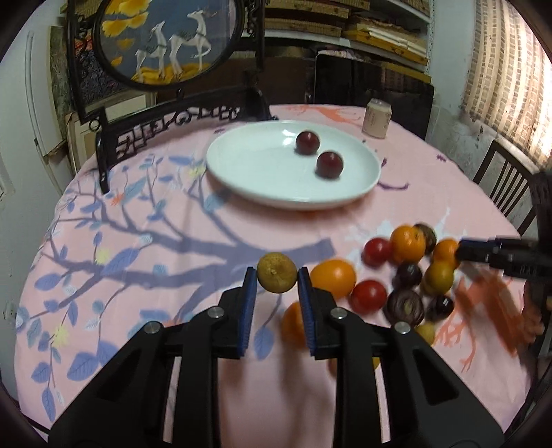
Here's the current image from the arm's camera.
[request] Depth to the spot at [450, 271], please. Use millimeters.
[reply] I'd estimate 154 mm.
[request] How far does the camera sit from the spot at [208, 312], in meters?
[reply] 0.075 m from the camera.
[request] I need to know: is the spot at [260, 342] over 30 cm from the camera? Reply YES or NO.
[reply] NO.
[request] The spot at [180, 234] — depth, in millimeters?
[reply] Roughly 216 mm.
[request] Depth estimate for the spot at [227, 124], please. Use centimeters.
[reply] Roughly 44.6 cm.
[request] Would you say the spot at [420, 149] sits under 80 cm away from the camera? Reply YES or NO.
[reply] YES.
